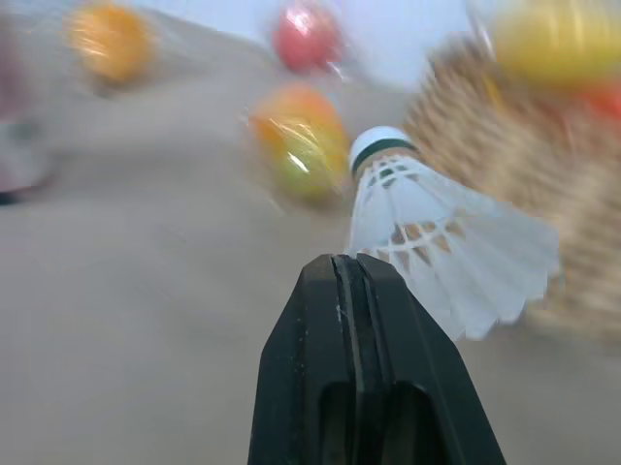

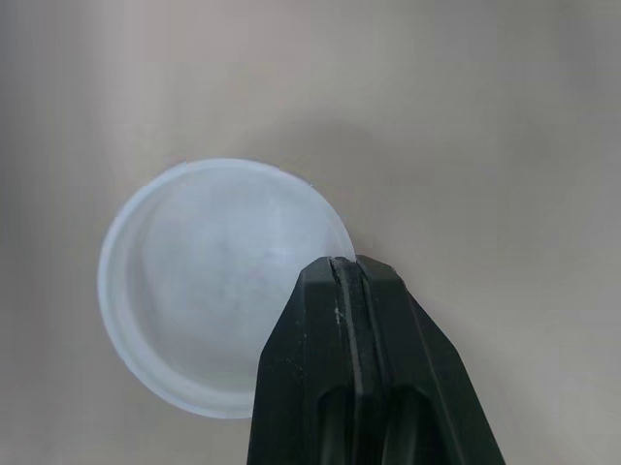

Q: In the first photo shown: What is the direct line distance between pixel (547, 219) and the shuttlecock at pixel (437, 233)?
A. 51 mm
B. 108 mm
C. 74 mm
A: C. 74 mm
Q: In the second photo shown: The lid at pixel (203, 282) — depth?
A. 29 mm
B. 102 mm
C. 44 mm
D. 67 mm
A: B. 102 mm
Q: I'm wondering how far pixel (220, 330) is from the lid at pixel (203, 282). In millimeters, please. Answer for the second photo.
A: 14 mm
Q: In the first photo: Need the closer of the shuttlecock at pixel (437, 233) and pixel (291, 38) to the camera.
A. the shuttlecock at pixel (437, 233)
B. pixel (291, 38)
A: A. the shuttlecock at pixel (437, 233)
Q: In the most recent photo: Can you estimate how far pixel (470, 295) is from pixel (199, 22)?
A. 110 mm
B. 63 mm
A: A. 110 mm
